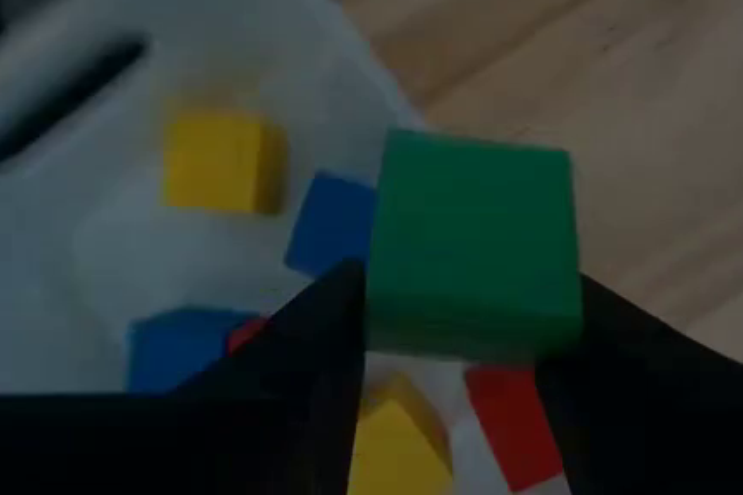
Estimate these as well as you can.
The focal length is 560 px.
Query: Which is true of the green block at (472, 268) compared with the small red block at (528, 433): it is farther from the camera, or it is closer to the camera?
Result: closer
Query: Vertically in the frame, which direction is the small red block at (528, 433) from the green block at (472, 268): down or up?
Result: down
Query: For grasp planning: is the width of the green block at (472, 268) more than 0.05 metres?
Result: no
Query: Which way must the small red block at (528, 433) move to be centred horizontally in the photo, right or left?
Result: left
